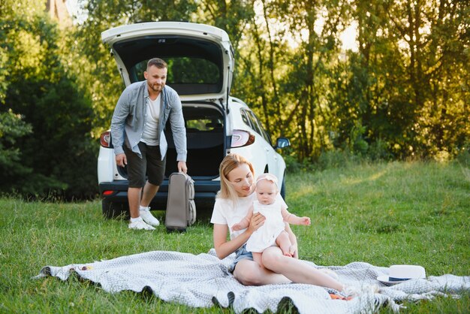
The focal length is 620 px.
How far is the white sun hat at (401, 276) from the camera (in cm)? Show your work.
Edges: (376, 278), (424, 268)
Actual span ≈ 30.8 cm
Span in pixels = sqrt((424 - 376)^2 + (278 - 268)^2) = 49 px
Distance from the camera = focal length * actual span / span in pixels = 620 * 30.8 / 49 = 389.7 cm
